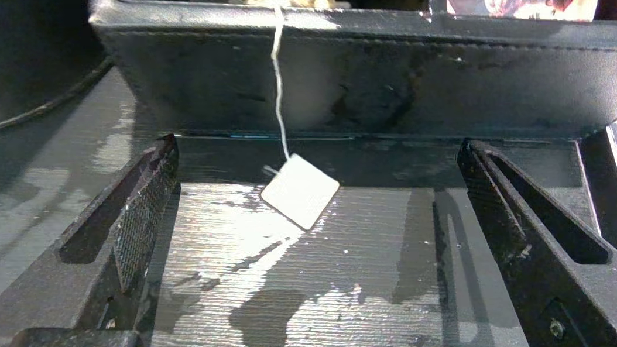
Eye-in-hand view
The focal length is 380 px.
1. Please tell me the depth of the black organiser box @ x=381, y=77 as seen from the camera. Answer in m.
0.108 meters
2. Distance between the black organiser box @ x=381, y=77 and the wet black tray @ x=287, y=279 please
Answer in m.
0.071 meters
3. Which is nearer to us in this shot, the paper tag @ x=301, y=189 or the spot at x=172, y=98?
the spot at x=172, y=98
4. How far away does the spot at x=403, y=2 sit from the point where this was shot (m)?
0.114 meters
